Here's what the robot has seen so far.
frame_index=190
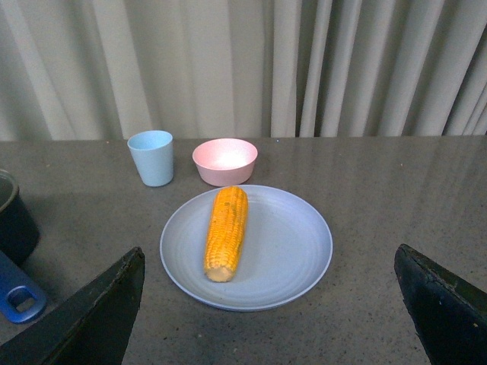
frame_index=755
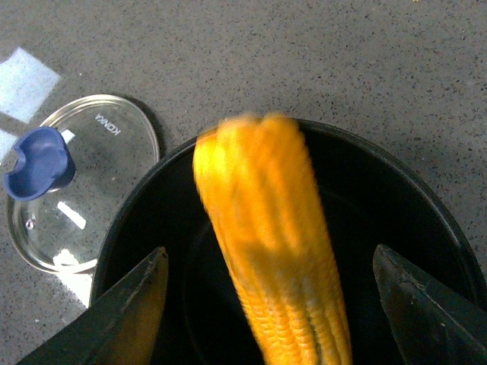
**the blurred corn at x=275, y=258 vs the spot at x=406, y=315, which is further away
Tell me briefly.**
The blurred corn at x=275, y=258 is further away.

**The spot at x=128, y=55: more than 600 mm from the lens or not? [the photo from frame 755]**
No.

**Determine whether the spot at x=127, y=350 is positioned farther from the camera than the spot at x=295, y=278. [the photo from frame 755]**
No.

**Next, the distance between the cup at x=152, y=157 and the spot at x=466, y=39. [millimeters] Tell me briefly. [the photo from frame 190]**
Roughly 631 mm.

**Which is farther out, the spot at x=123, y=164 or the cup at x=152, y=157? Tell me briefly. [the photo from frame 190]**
The more distant is the spot at x=123, y=164.

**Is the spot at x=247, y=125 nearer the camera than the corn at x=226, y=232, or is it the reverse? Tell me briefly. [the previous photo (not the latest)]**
The corn at x=226, y=232 sits closer.

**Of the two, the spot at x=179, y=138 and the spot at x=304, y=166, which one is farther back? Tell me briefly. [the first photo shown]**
I'd go with the spot at x=179, y=138.

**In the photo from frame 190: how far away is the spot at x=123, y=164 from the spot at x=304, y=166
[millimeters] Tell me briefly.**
Roughly 367 mm in a straight line.

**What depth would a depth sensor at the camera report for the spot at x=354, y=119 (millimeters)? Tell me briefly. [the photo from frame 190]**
About 702 mm from the camera.

